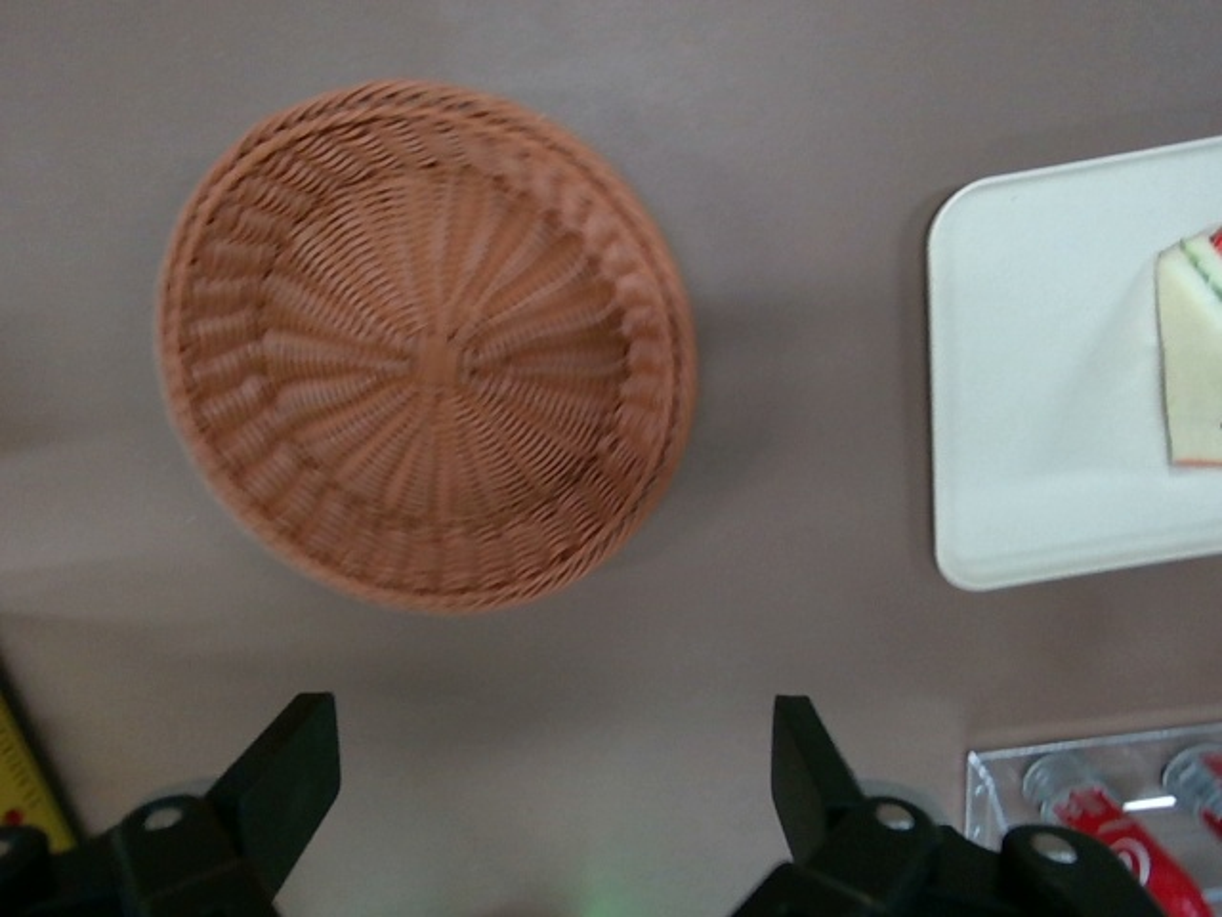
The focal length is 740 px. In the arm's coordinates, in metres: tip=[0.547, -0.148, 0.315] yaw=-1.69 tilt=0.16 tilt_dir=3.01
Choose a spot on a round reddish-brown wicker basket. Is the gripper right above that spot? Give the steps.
Round reddish-brown wicker basket: pixel (426, 335)
Where the gripper would land: (594, 396)
Offset right in the image ≈ -0.099 m
Offset up in the image ≈ 0.038 m
Image right, in the arm's axes = (cos(yaw), sin(yaw)) = (cos(-1.69), sin(-1.69)) = (-0.119, -0.993)
Image up, in the arm's axes = (-sin(yaw), cos(yaw)) = (0.993, -0.119)
Move = offset right × image right + offset up × image up = -0.099 × (-0.119, -0.993) + 0.038 × (0.993, -0.119) = (0.050, 0.094) m
Target = tip + move = (0.547, -0.148) + (0.050, 0.094) = (0.597, -0.054) m
Length of the move = √(0.050² + 0.094²) = 0.106 m
Lined up (within 0.02 m)? 0.106 ≥ 0.02, so no
